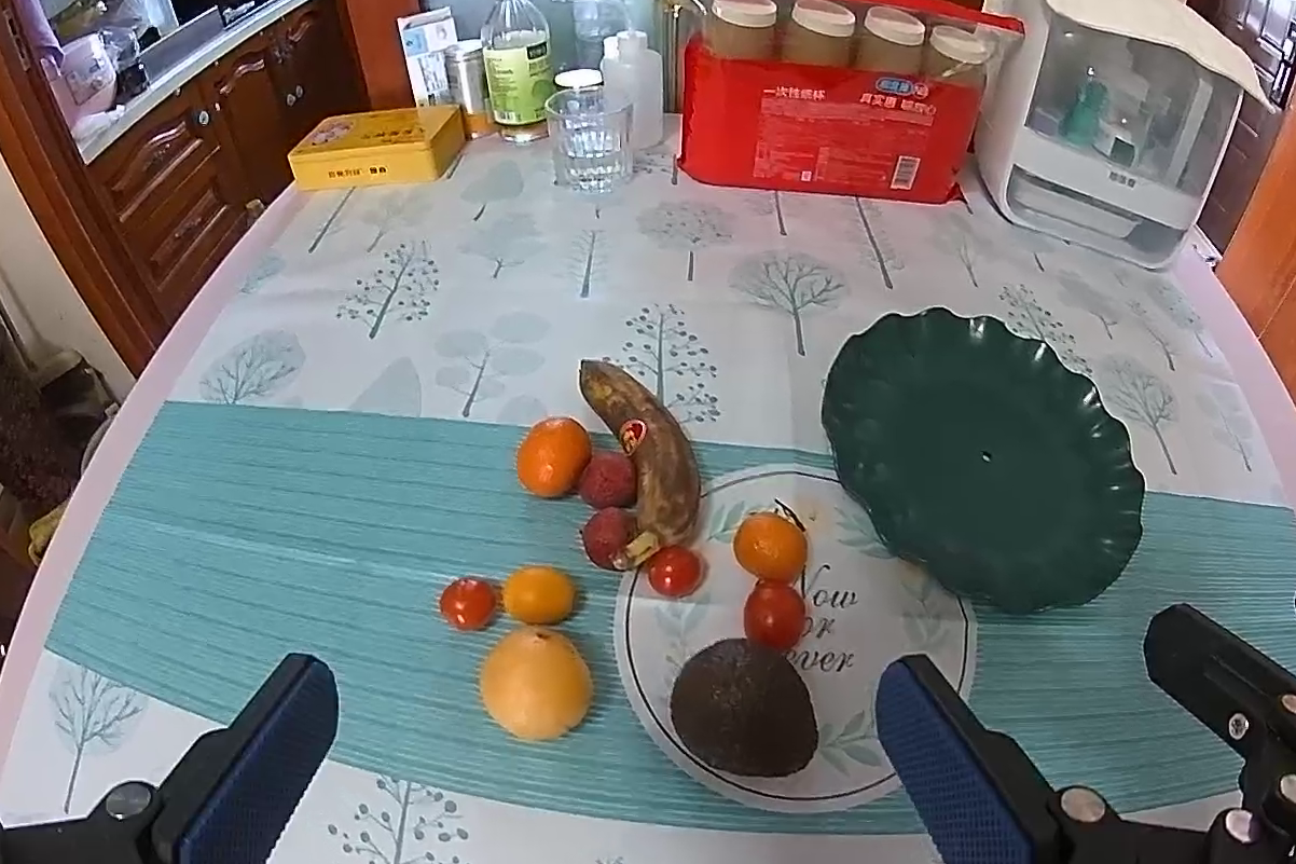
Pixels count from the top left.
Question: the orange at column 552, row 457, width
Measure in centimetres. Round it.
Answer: 4 centimeters.

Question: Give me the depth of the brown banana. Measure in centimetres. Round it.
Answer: 37 centimeters.

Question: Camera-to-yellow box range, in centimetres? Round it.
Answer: 61 centimeters.

